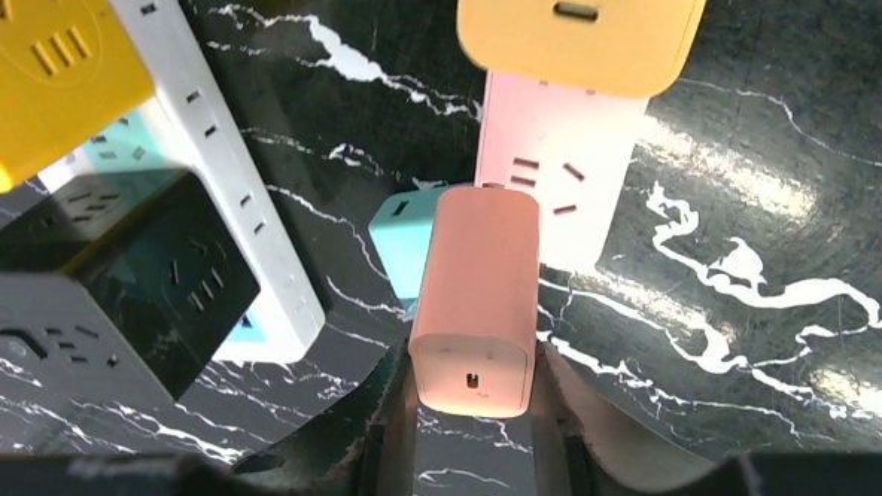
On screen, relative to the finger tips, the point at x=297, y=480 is lower.
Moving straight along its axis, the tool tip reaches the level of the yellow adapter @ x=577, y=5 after 0.8in.
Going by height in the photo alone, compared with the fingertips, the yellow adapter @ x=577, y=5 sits higher.
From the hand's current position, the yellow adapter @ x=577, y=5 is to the right.
